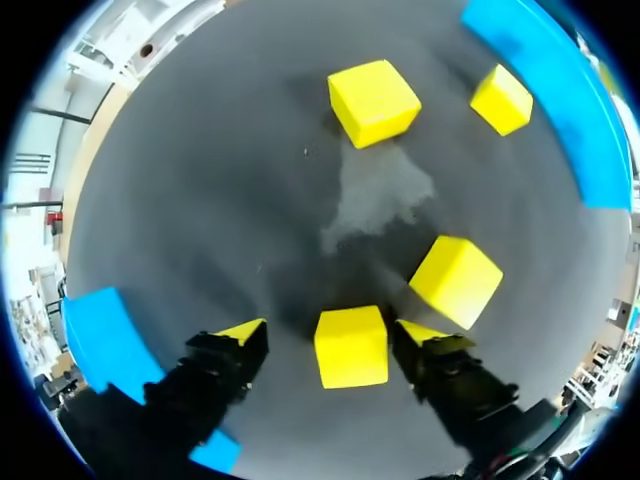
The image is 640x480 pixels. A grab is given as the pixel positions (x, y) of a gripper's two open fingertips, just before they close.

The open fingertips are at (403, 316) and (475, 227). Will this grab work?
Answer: Yes

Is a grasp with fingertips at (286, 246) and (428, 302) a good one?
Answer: No

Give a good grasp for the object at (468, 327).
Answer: [[381, 254], [489, 302]]

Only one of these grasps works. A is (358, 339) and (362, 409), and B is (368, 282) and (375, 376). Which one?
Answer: B

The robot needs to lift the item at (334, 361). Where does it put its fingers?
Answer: [[301, 342], [401, 331]]

